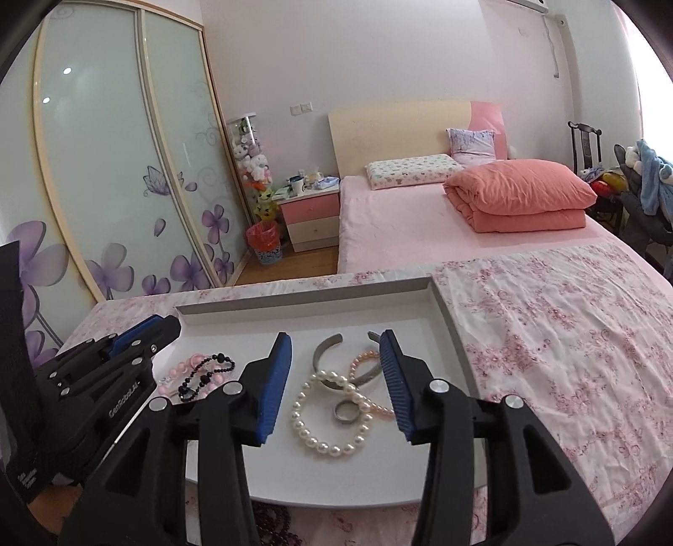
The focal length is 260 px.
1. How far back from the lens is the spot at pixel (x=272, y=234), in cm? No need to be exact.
approx. 188 cm
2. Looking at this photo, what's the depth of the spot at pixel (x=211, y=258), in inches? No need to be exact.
approx. 63 in
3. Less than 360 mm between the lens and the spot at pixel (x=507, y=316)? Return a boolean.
true
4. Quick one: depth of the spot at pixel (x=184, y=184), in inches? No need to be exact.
approx. 53 in
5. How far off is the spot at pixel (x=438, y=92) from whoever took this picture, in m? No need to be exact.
approx. 1.60 m
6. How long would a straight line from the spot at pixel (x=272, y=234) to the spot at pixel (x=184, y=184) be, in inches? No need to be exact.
approx. 30 in
